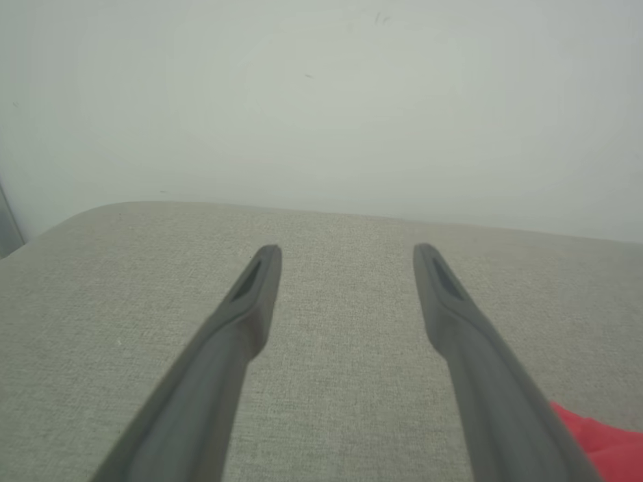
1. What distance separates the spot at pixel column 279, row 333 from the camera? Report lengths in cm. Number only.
27.0
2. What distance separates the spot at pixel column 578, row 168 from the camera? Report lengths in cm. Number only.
54.9
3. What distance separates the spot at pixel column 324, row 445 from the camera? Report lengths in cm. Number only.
20.0
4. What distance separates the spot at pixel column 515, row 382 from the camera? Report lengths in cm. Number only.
5.8
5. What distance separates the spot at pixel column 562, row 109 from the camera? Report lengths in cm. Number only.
50.4
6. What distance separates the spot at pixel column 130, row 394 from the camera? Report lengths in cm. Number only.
22.9
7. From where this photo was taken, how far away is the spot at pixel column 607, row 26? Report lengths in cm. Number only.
43.6
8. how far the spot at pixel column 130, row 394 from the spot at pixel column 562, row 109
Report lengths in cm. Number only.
66.9
